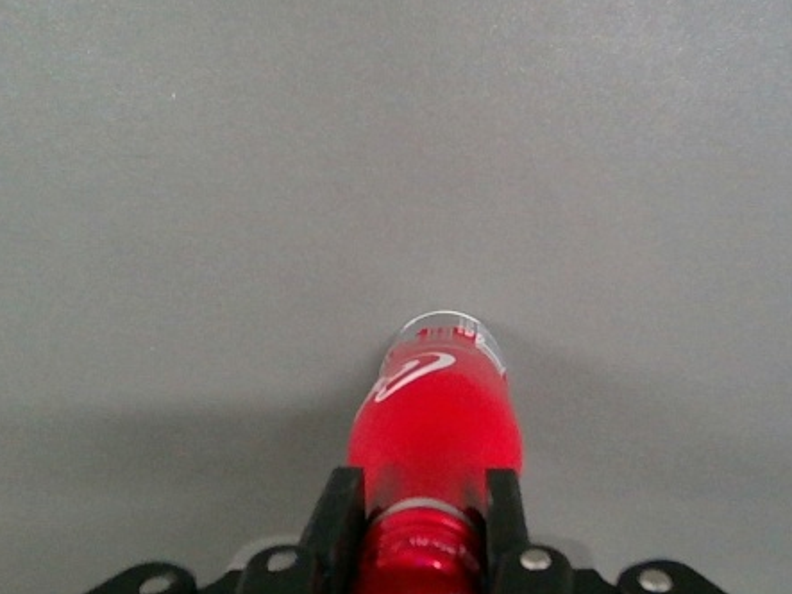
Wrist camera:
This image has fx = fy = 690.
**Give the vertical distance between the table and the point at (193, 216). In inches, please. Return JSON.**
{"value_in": 0.0}

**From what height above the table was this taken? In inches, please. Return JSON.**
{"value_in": 12.0}

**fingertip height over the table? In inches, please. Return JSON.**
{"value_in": 6.1}

